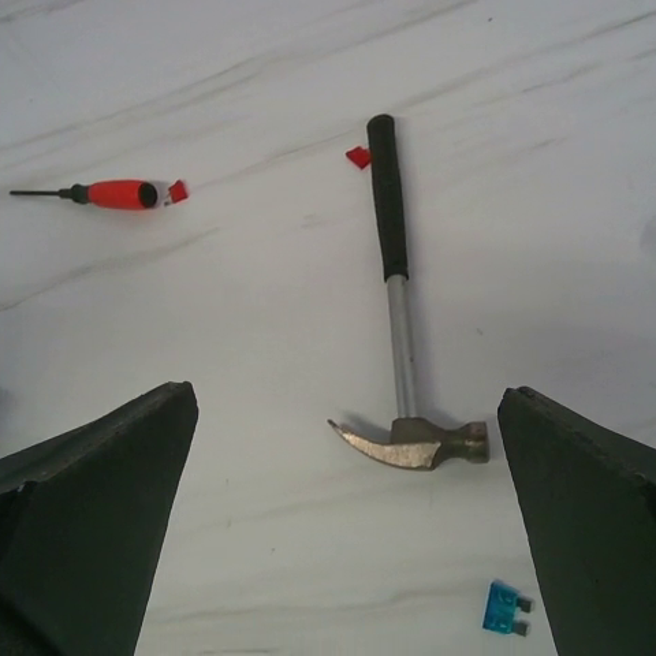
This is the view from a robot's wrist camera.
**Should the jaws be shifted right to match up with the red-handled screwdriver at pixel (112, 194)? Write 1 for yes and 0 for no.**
0

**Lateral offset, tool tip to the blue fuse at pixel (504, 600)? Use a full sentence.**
The side offset from the fingertips to the blue fuse at pixel (504, 600) works out to 7.1 cm to the right.

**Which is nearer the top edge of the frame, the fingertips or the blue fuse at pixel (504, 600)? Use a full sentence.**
The fingertips are closer to the top edge than the blue fuse at pixel (504, 600).

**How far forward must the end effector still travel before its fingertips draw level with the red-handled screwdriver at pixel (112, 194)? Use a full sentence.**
The axial distance from the jaws to the red-handled screwdriver at pixel (112, 194) is 25.5 cm.

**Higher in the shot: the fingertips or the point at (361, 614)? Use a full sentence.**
In the shot, the fingertips appear higher than the point at (361, 614).

